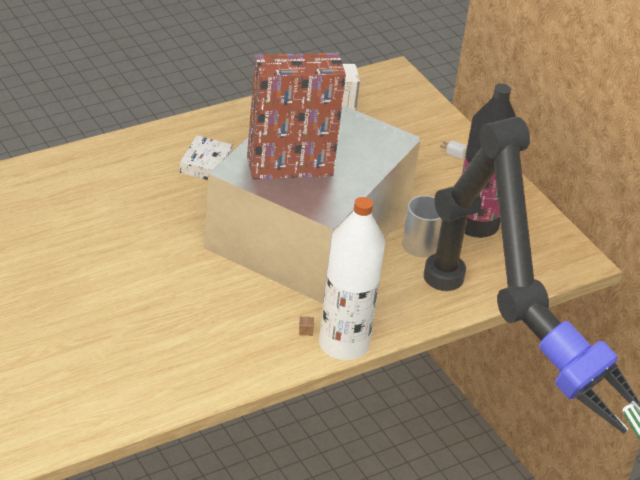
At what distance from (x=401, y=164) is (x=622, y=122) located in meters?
0.501

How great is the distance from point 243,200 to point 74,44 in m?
2.285

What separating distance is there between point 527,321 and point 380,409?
4.661 ft

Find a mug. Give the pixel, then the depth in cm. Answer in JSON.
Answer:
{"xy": [421, 227], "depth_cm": 307.1}

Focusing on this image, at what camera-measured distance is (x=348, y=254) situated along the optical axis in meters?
2.744

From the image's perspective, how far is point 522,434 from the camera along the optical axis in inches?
154.73

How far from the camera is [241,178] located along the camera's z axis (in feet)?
9.737

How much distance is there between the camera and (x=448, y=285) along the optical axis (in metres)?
3.037

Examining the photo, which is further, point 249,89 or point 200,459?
point 249,89

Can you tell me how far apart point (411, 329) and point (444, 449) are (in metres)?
1.072

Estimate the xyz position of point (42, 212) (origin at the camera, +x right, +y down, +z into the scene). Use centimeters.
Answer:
(-50.9, -5.0, 311.5)

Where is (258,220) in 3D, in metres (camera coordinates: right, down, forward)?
(-0.108, -0.034, 2.967)

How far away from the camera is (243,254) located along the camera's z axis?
9.954ft

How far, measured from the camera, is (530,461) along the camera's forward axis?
3.931 metres

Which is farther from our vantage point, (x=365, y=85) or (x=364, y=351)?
(x=365, y=85)

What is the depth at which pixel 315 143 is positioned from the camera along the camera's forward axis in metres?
2.940

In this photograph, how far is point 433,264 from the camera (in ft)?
10.008

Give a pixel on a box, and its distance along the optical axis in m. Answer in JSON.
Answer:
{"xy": [203, 156], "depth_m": 3.240}

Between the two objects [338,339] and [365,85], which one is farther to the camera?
[365,85]
